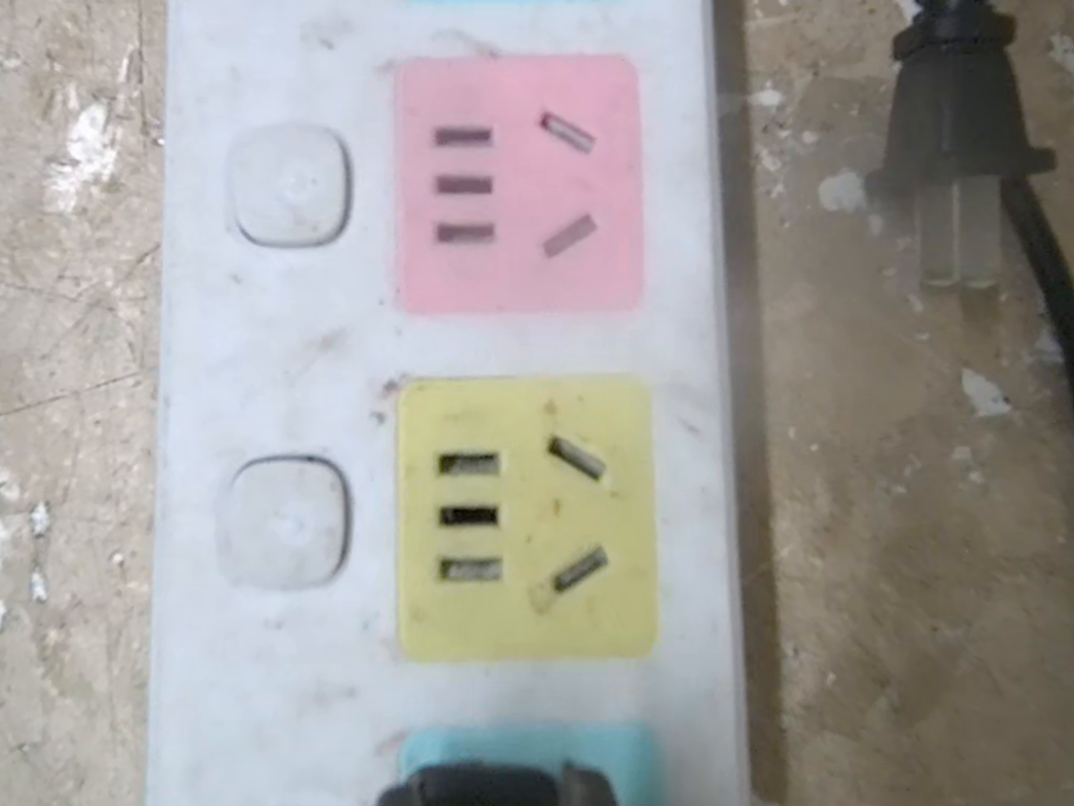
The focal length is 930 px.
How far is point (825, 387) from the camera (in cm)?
15.6
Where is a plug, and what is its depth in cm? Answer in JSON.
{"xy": [959, 146], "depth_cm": 13.5}
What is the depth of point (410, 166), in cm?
12.8
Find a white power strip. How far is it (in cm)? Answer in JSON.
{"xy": [442, 543], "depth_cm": 12.2}
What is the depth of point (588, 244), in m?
0.127
